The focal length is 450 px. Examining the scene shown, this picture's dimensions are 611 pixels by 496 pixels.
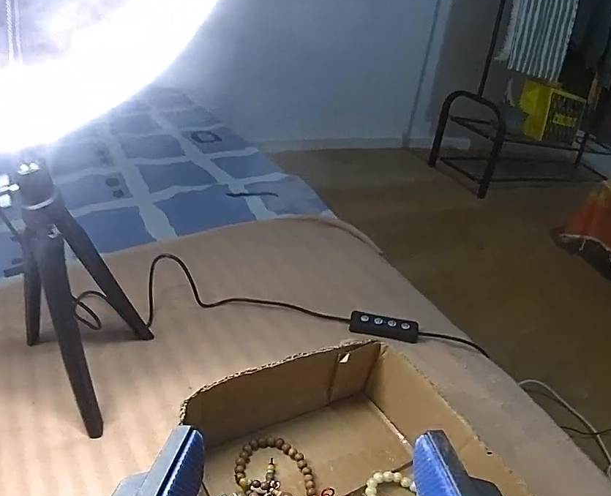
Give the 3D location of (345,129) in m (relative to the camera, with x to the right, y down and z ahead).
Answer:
(0.173, -0.529, 1.959)

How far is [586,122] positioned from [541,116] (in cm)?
45.2

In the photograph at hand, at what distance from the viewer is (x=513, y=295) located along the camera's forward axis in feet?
3.855

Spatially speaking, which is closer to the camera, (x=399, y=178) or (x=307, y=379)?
(x=307, y=379)

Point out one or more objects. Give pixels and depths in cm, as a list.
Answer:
- black tripod (63, 330): 28.8 cm
- open cardboard box (275, 374): 30.2 cm

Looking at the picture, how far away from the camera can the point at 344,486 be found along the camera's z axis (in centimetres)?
28.1

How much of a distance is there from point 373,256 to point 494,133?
141.4 centimetres

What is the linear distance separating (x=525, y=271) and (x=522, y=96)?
41.29 inches

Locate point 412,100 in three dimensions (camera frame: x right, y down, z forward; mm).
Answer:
(500, -716, 2039)

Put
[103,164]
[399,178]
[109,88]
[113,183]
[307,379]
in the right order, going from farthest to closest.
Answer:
[399,178], [103,164], [113,183], [307,379], [109,88]

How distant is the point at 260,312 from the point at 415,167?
64.47 inches

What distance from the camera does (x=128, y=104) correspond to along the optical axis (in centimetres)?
116.2

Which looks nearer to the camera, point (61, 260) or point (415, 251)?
point (61, 260)

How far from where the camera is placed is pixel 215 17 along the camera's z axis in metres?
1.421

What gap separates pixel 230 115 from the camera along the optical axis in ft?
5.442

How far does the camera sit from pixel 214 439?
0.295 metres

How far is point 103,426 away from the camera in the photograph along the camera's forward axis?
30.8 centimetres

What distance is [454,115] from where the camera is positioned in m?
2.013
